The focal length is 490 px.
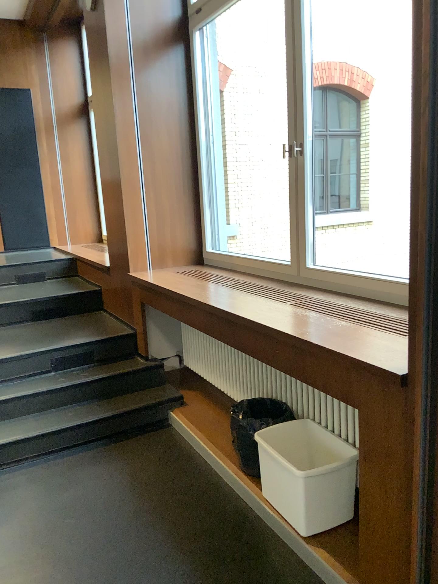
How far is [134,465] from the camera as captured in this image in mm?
2793

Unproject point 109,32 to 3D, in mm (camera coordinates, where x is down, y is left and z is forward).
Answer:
(-1800, 770, 3445)

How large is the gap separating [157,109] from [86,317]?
1.93 meters

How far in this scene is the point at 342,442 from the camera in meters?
2.21

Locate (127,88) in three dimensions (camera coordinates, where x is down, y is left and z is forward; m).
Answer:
(-1.43, 0.66, 3.54)

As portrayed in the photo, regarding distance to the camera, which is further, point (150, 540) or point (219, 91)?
point (219, 91)

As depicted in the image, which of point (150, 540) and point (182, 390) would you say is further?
point (182, 390)

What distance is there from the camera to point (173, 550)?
83.2 inches

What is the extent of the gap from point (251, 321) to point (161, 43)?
2.52 meters

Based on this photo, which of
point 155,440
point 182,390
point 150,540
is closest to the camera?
point 150,540

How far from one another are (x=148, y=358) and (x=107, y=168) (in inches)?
59.8

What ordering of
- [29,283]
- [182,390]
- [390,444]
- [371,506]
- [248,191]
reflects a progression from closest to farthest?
[390,444]
[371,506]
[182,390]
[248,191]
[29,283]

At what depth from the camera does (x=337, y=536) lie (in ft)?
6.62

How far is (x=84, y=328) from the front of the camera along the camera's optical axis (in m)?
4.04

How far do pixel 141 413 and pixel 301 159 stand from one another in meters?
1.93

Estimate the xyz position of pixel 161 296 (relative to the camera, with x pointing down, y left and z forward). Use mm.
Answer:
(69, 354, 3064)

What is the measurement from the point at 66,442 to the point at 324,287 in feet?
6.00

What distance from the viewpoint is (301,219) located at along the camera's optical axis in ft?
9.27

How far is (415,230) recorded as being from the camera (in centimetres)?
91

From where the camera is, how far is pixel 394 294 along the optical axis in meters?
2.26

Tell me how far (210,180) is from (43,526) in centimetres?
266

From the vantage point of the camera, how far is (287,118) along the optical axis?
2.67 m
